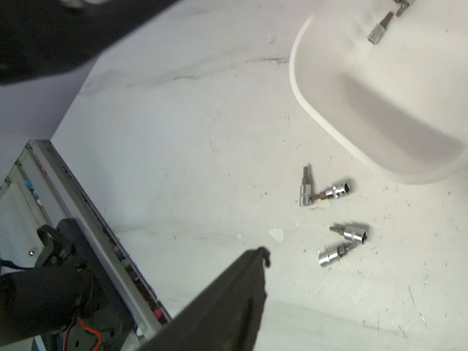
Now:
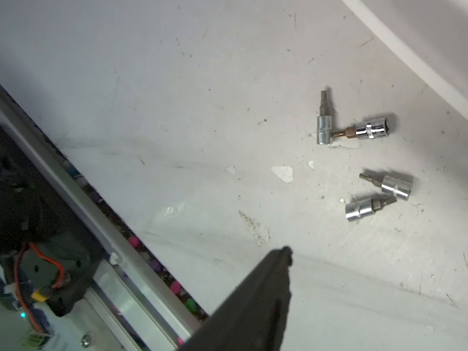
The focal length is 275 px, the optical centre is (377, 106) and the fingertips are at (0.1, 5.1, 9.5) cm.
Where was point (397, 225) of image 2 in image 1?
[358, 268]
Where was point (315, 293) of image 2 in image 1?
[298, 339]
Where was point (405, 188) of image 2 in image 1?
[361, 233]
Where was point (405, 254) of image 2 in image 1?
[365, 293]
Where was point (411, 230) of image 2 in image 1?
[369, 271]
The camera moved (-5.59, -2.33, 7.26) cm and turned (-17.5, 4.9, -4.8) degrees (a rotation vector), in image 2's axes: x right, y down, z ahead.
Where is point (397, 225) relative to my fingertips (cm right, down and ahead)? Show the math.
Same point in image 1: (358, 268)
Lens distortion: small
With the camera's turn undone = (358, 268) rotated by (17.5, -4.9, 4.8) degrees = (329, 168)
Parallax in x = 329 − 397 = -68 px
Pixels from centre = 329 − 377 = -48 px
Depth = (focal length × move right − pixels from centre × move ahead) / parallax = (275 × (-5.59) − (-48) × 7.26) / (-68) = (-1537.25 − (-348.48)) / (-68) = -1188.77 / (-68) = 17.5 cm
Right of the camera ≈ 1.3 cm
Down from the camera ≈ 7.1 cm
Offset = (right, down, depth) − fingertips = (1.3, 7.1, 17.5) − (0.1, 5.1, 9.5) = (1.2, 2.0, 8.0) cm
If I closed now, would that point be between the fingertips? no
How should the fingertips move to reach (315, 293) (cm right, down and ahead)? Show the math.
Same point in image 1: (298, 339)
Lens distortion: small
With the camera's turn undone = (298, 339) rotated by (17.5, -4.9, 4.8) degrees = (275, 219)
Parallax in y = 219 − 293 = -74 px
Pixels from centre = 219 − 106 = 113 px
Depth = (focal length × move down − pixels from centre × move ahead) / parallax = (275 × (-2.33) − 113 × 7.26) / (-74) = (-640.75 − 820.38) / (-74) = -1461.13 / (-74) = 19.7 cm
Right of the camera ≈ -4.4 cm
Down from the camera ≈ 12.5 cm
Offset = (right, down, depth) − fingertips = (-4.4, 12.5, 19.7) − (0.1, 5.1, 9.5) = (-4.5, 7.4, 10.2) cm
If I closed now, would that point be between the fingertips? no
